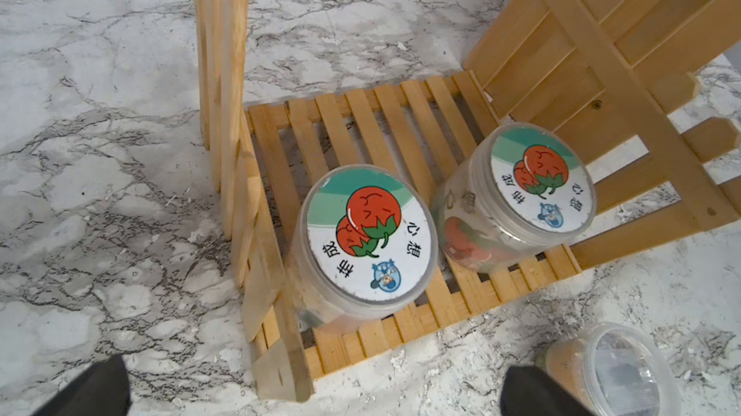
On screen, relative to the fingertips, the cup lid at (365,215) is higher.
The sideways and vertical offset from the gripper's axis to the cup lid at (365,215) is 0.031 m to the right and 0.049 m down.
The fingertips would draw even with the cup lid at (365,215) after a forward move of 0.133 m.
